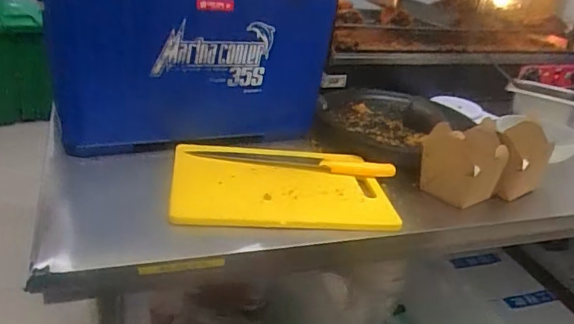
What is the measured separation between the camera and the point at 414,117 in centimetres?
109.3

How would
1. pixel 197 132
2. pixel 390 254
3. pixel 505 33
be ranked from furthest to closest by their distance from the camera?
pixel 505 33 > pixel 197 132 > pixel 390 254

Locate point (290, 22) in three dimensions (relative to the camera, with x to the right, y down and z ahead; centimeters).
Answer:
(0.6, -23.8, 87.3)

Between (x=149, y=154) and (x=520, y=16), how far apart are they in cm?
106.8

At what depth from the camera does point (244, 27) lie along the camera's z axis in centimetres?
85.7

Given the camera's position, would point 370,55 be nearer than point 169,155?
No

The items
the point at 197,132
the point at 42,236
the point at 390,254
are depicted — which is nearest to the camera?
the point at 42,236

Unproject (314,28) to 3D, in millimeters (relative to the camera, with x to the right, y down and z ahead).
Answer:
(48, -237, 910)

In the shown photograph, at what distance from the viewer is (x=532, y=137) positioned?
91.1 cm

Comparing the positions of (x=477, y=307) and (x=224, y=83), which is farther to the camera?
(x=477, y=307)

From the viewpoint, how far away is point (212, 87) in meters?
0.878

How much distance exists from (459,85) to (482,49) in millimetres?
189

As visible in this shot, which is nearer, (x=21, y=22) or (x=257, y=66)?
(x=257, y=66)

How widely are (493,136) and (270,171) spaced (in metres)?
0.371

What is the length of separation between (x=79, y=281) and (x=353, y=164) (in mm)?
480

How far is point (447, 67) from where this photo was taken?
1219mm

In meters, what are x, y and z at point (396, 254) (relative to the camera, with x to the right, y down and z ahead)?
(0.170, 0.144, 0.795)

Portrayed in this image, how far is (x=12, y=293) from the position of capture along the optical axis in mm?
2250

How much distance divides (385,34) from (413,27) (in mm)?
135

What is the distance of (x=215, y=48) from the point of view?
835 millimetres

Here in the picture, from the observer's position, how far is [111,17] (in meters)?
0.812

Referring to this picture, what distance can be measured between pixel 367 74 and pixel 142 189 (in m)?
0.628

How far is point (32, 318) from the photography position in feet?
7.145
